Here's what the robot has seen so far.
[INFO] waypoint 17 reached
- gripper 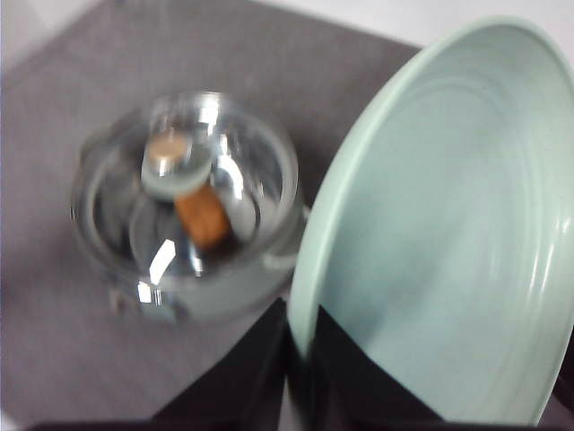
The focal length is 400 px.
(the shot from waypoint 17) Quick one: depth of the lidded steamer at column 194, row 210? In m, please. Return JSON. {"value_m": 0.457}
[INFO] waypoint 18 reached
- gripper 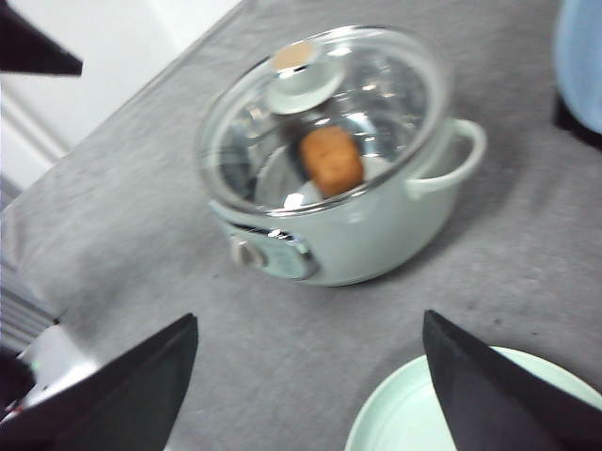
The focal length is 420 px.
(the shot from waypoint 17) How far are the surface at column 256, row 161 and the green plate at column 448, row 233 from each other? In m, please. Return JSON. {"value_m": 0.350}
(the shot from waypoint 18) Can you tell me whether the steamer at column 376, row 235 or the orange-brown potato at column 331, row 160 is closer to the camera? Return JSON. {"value": "steamer"}
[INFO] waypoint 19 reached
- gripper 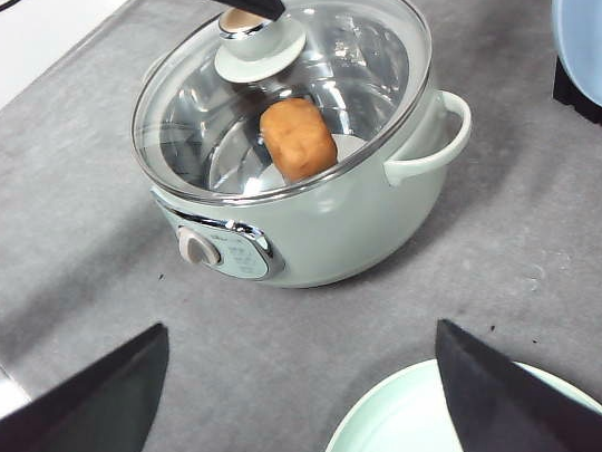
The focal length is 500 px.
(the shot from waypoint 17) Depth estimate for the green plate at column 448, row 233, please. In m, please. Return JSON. {"value_m": 0.170}
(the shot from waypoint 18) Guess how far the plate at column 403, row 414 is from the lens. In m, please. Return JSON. {"value_m": 0.332}
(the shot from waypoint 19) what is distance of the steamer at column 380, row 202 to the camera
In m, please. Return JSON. {"value_m": 0.344}
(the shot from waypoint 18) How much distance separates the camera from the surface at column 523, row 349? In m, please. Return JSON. {"value_m": 0.340}
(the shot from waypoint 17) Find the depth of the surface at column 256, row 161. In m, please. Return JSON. {"value_m": 0.494}
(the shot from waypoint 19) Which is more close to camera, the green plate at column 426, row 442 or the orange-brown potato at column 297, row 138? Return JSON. {"value": "green plate"}
